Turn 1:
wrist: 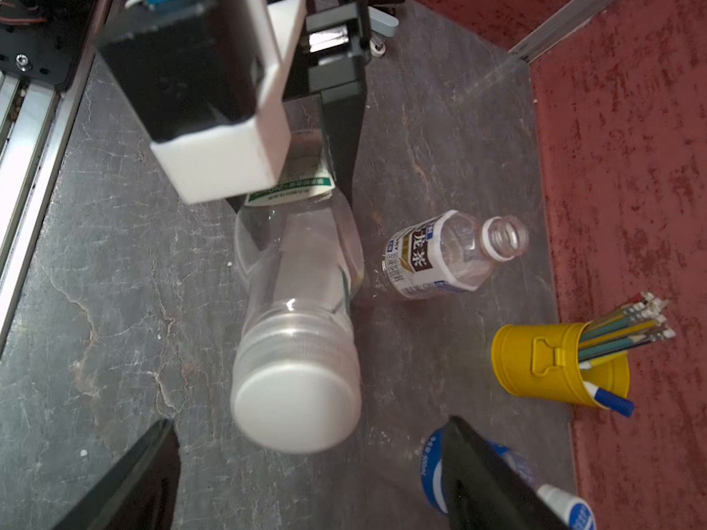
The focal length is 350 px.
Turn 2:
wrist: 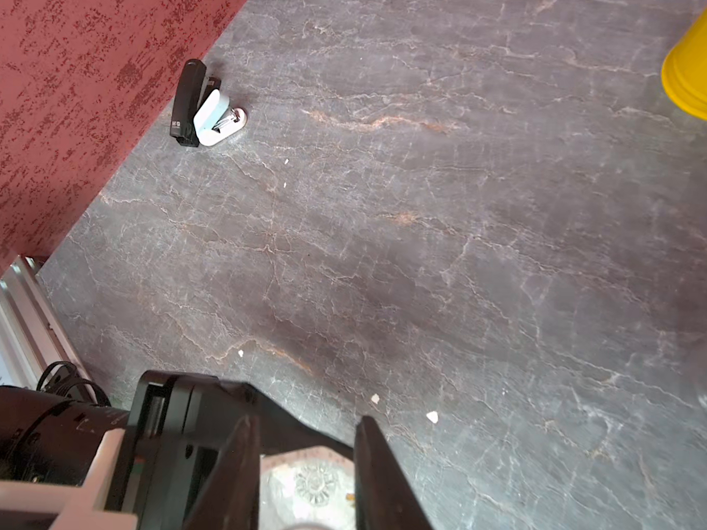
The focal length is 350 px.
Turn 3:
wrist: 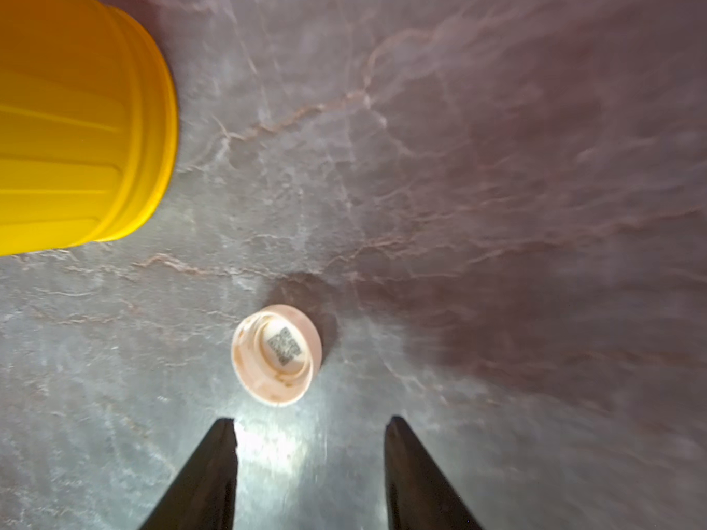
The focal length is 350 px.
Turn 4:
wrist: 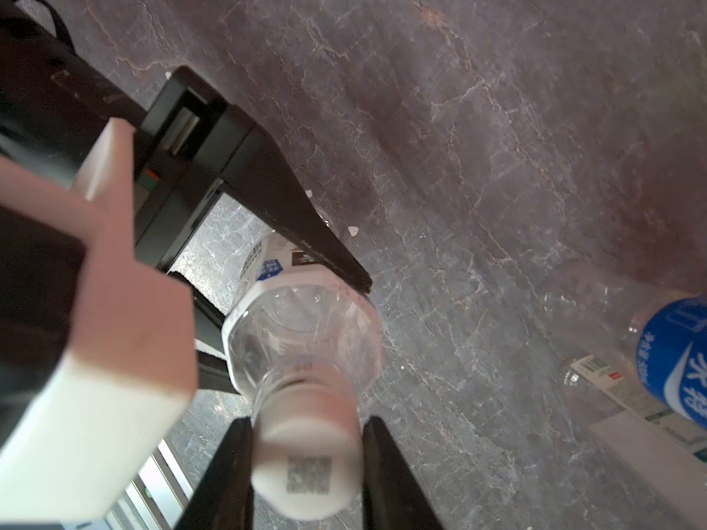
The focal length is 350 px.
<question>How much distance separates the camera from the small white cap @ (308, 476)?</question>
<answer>Somewhere near 3.4 inches.</answer>
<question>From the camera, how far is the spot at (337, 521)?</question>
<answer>The depth is 14.1 inches.</answer>
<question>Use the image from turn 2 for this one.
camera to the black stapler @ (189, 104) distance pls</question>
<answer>It's roughly 16.2 inches from the lens.</answer>
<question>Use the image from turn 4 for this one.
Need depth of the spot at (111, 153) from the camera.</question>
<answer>Estimated at 3.1 inches.</answer>
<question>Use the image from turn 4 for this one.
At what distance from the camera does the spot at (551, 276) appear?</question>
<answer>About 13.2 inches.</answer>
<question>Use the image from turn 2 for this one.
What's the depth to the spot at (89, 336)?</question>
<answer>Close to 16.0 inches.</answer>
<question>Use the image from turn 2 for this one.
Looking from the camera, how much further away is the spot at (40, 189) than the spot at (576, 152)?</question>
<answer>I'd say 4.1 inches.</answer>
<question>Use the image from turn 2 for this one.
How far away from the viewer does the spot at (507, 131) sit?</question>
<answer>Somewhere near 14.1 inches.</answer>
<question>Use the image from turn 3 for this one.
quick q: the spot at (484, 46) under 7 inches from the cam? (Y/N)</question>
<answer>Y</answer>
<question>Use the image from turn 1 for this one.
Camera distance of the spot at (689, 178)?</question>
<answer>Approximately 21.0 inches.</answer>
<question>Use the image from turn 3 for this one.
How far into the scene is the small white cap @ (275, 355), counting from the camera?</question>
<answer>The small white cap @ (275, 355) sits about 5.3 inches away.</answer>
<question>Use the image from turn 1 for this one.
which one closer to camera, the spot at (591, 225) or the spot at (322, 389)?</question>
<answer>The spot at (322, 389) is closer.</answer>
